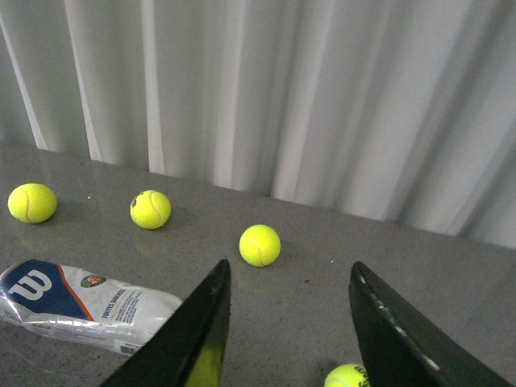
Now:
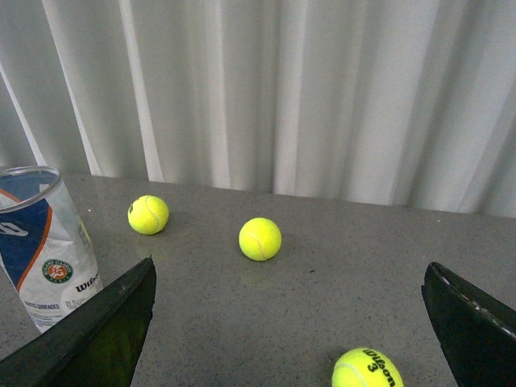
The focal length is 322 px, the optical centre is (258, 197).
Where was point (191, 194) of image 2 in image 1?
[191, 190]
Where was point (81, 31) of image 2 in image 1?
[98, 15]
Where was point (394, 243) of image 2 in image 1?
[385, 260]
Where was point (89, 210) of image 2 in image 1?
[89, 196]
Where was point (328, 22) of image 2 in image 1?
[348, 40]
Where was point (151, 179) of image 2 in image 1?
[151, 170]
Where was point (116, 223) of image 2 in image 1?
[116, 214]
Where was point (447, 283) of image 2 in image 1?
on the gripper
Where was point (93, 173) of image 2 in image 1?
[92, 158]
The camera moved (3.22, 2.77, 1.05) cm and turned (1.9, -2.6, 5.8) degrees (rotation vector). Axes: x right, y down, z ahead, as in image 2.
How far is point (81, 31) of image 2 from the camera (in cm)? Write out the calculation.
In image 1: (98, 15)
Lens distortion: small
With the camera's turn undone = (98, 15) rotated by (-1.9, 2.6, -5.8) degrees = (102, 48)
Parallax in x = 102 − 81 = 21 px
Pixels from centre = 102 − 258 = -156 px
Depth = (focal length × move right − pixels from centre × move ahead) ÷ parallax = (322 × 3.22 − (-156) × 1.05) ÷ 21 = (1036.84 − (-163.8)) ÷ 21 = 1200.64 ÷ 21 = 57.2 cm
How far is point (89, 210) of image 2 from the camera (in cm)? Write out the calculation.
In image 1: (89, 196)
Lens distortion: small
With the camera's turn undone = (89, 196) rotated by (-1.9, 2.6, -5.8) degrees = (108, 223)
Parallax in x = 108 − 89 = 19 px
Pixels from centre = 108 − 258 = -150 px
Depth = (focal length × move right − pixels from centre × move ahead) ÷ parallax = (322 × 3.22 − (-150) × 1.05) ÷ 19 = (1036.84 − (-157.5)) ÷ 19 = 1194.34 ÷ 19 = 62.9 cm
